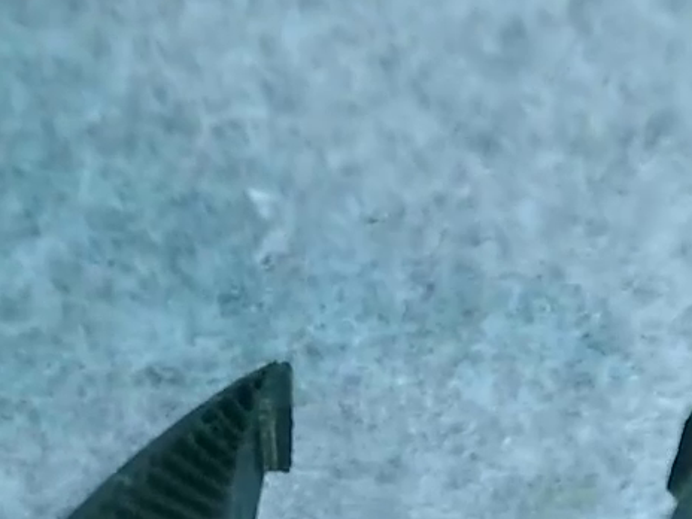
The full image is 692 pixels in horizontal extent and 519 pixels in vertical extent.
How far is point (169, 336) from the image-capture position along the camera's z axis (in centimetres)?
12.2

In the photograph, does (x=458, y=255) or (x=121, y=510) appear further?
(x=458, y=255)

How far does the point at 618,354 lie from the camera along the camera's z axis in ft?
0.421

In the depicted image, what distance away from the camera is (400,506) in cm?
13.3

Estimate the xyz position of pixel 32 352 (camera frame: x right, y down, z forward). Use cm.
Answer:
(-5.6, 1.7, 12.1)

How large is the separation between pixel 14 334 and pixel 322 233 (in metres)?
0.058

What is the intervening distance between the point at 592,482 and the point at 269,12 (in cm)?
10.7

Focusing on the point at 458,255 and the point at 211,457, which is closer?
the point at 211,457

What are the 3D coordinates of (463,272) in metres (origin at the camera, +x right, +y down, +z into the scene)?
(0.022, 0.002, 0.123)

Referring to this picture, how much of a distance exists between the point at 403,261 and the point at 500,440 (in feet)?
0.134

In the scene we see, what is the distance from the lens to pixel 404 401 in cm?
12.8

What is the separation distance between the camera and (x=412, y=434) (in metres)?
0.130

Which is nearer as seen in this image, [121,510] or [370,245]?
[121,510]

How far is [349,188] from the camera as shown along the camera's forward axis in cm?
11.8

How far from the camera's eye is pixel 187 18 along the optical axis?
111mm

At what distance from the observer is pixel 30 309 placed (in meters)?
0.119

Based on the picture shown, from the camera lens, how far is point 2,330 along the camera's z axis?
120mm

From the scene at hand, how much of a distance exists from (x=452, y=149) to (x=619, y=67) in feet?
0.105

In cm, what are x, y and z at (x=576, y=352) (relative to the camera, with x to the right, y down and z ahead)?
(4.4, 1.8, 12.8)

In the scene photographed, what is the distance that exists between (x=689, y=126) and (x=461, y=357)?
2.29 inches
